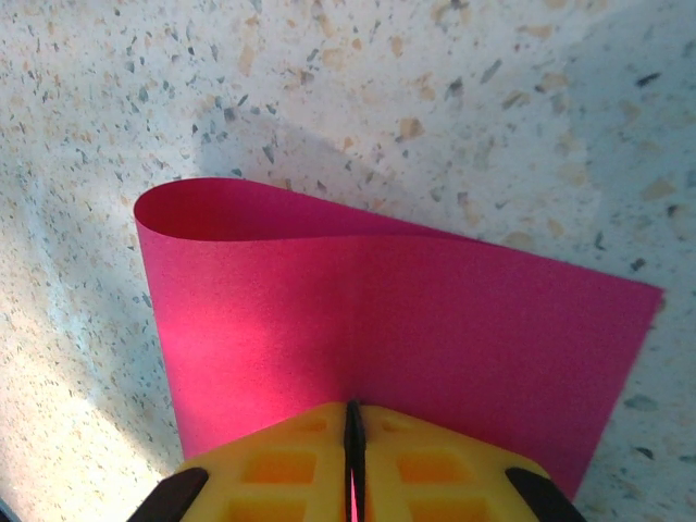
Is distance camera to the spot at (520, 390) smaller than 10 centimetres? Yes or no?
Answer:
yes
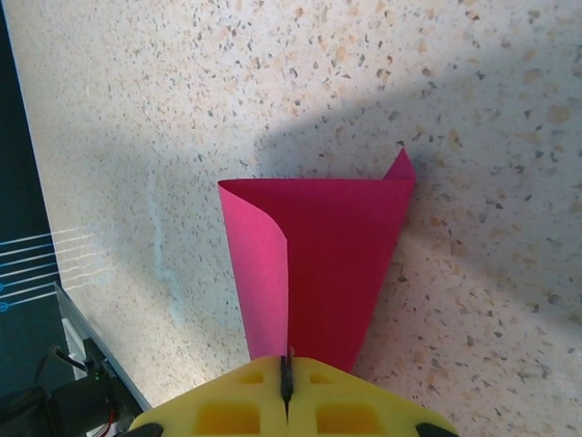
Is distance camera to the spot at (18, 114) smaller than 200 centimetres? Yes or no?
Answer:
yes
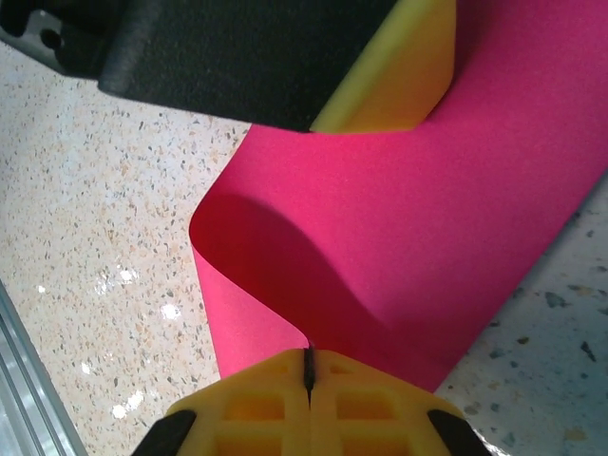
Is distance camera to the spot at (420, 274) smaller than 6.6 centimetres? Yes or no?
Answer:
no
